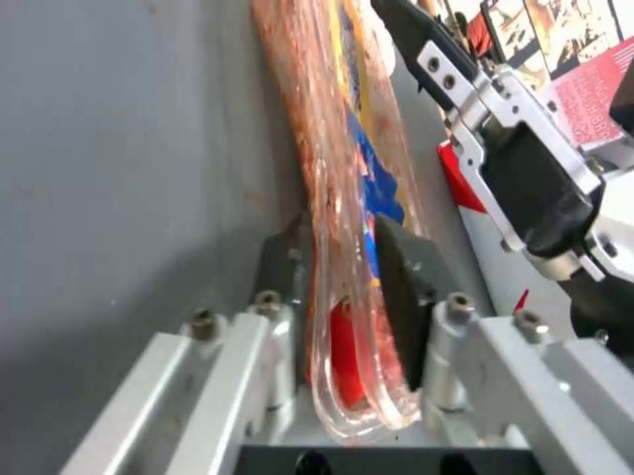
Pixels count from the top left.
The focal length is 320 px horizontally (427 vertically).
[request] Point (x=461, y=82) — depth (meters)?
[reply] 0.16 meters.
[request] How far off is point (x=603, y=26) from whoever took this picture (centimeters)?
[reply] 123 centimeters.
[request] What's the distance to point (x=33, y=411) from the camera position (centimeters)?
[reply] 6 centimeters.
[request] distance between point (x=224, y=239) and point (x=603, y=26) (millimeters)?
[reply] 1713 millimeters.
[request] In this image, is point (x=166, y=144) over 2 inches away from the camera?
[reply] Yes.
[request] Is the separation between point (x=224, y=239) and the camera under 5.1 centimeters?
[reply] No.
